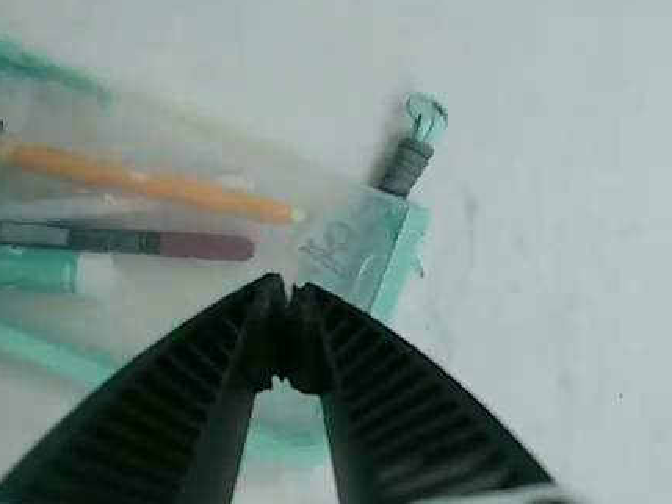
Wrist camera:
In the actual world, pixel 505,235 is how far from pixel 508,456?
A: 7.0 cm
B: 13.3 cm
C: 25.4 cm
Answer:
C: 25.4 cm
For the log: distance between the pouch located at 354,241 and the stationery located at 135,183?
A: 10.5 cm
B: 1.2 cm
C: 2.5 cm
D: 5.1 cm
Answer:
A: 10.5 cm
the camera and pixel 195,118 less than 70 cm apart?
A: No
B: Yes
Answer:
B: Yes
